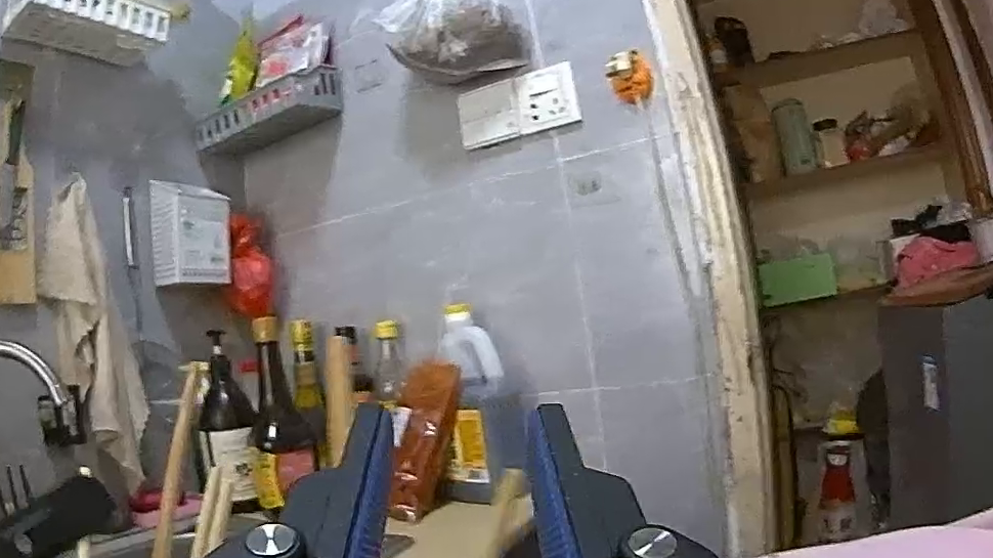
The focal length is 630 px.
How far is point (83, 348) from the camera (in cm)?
72.8
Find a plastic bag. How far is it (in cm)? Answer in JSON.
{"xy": [249, 293], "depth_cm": 97.4}
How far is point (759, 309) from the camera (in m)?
0.761
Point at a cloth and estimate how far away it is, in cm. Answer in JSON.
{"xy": [95, 349], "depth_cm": 73.8}
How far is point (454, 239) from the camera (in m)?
0.884
